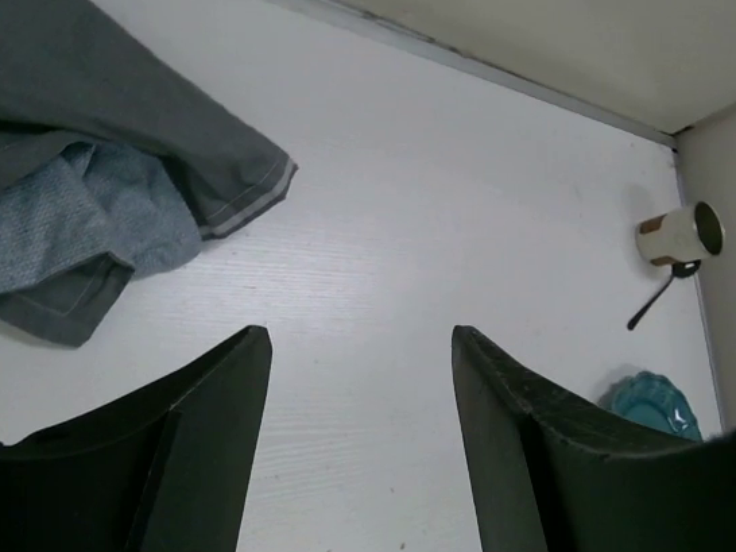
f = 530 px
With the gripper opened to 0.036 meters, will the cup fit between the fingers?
no

